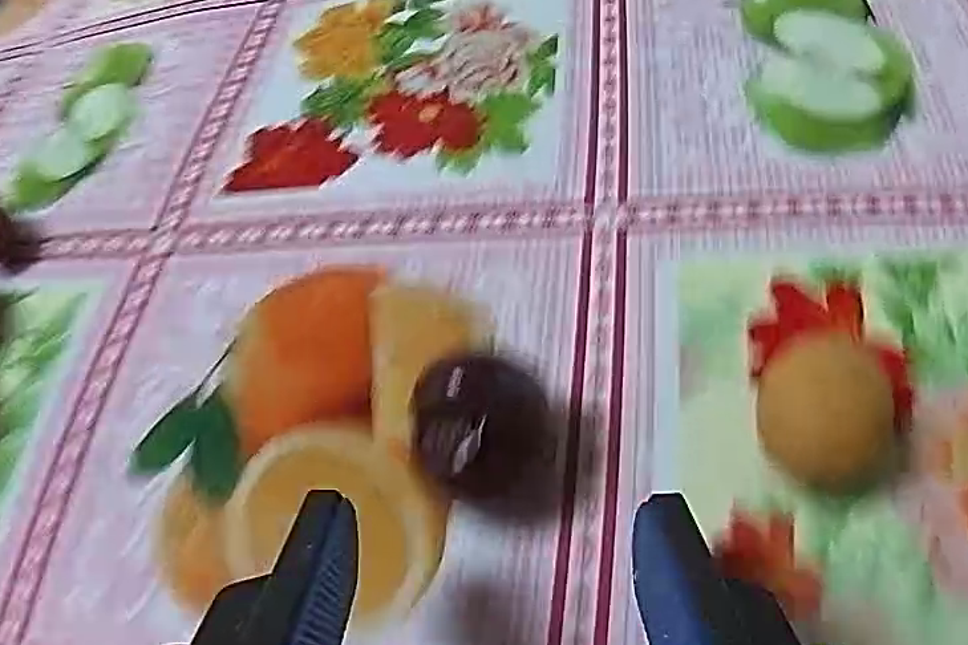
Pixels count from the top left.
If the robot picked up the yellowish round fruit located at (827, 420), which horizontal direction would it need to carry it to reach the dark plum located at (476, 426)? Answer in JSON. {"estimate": "left"}
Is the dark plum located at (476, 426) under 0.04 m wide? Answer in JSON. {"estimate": true}
